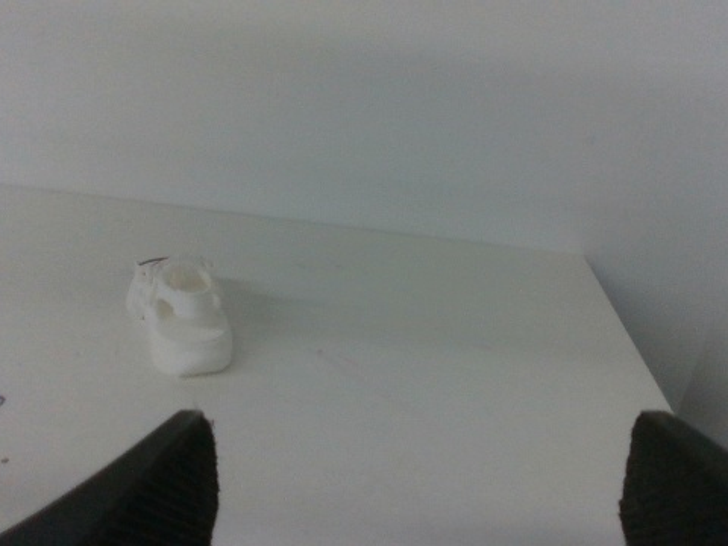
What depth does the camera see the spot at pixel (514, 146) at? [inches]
Approximately 24.5 in
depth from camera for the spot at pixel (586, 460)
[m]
Approximately 0.392 m
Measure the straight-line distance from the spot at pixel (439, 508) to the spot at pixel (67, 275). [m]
Approximately 0.323 m
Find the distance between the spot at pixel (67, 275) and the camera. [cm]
Approximately 51.0 cm
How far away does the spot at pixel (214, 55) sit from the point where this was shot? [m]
Approximately 0.592 m
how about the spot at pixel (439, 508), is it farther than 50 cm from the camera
No
